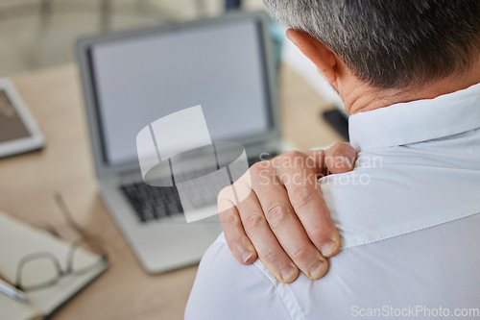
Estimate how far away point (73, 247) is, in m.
1.07
